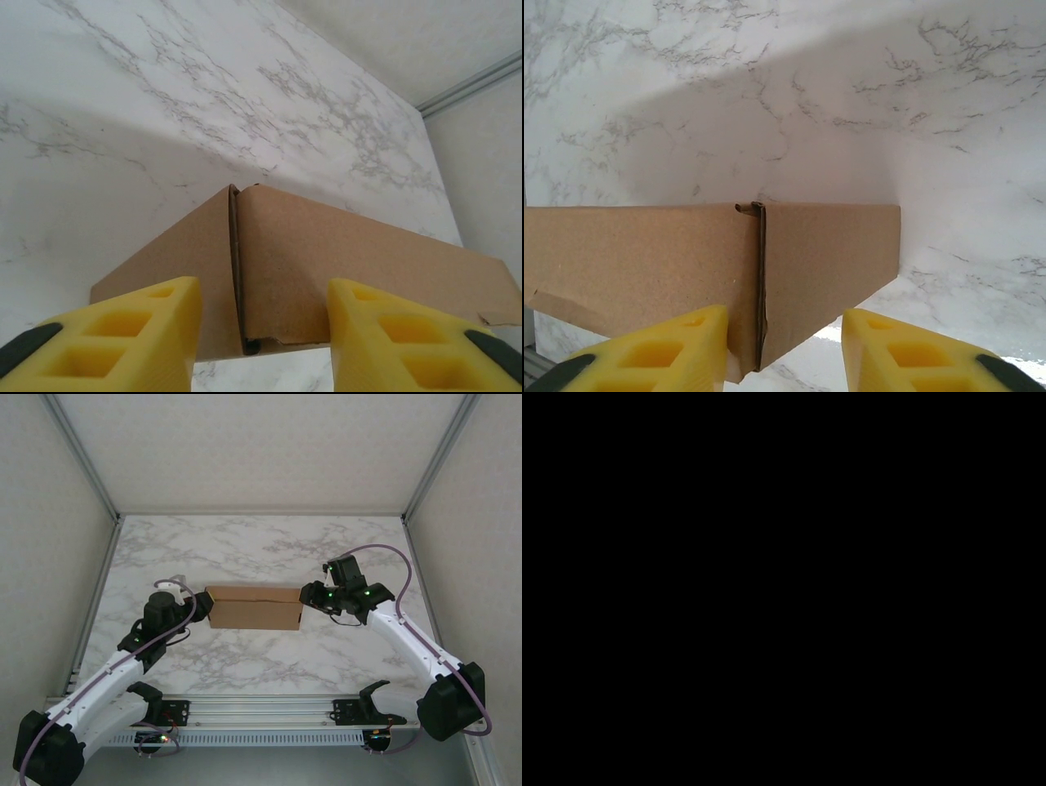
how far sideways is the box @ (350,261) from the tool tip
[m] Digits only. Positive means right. 0.034
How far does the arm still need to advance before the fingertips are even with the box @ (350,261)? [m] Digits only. 0.028
